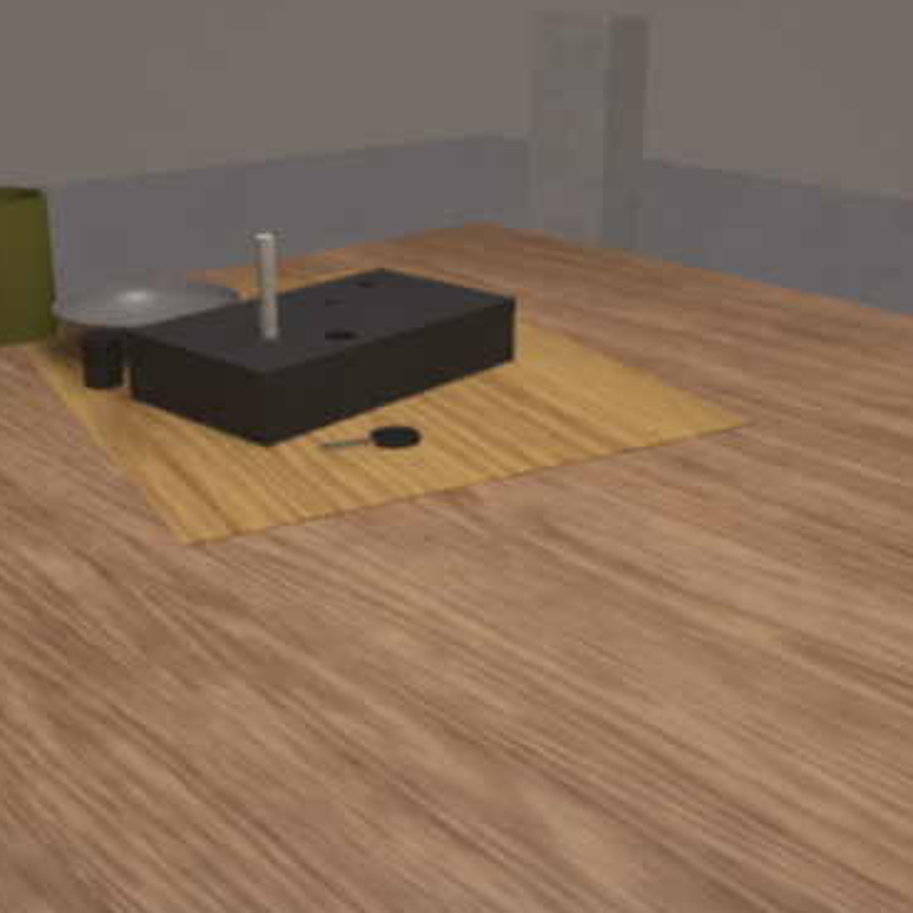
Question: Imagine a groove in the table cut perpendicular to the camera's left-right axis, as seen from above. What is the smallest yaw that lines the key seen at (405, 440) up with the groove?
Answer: 66 deg

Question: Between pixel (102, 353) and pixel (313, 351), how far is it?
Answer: 14.8cm

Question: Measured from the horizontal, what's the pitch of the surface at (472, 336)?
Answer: 90 deg

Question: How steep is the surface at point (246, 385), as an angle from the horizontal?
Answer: 90 deg

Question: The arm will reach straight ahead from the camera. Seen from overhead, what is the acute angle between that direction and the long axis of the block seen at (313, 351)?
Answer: 41 deg

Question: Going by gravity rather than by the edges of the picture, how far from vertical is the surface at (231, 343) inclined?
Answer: 90 deg

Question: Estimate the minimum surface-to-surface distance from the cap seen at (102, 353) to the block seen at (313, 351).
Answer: 2.3cm

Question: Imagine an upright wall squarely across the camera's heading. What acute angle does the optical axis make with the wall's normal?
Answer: 22 deg

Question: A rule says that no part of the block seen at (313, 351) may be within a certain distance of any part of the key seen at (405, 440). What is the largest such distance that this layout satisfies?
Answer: 2.3cm

